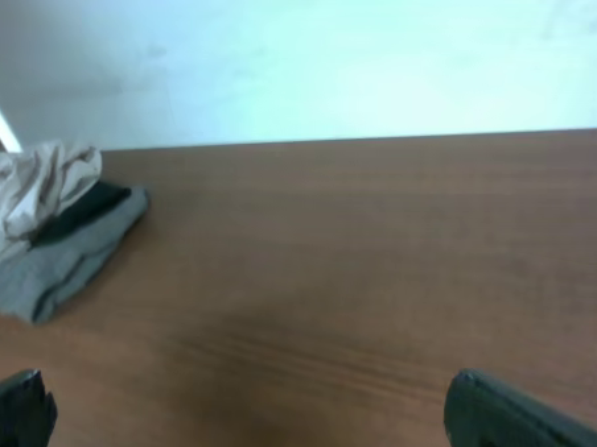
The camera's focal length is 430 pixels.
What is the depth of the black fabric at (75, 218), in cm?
58.1
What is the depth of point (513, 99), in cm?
52.9
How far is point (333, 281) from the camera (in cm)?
41.6
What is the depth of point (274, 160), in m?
0.66
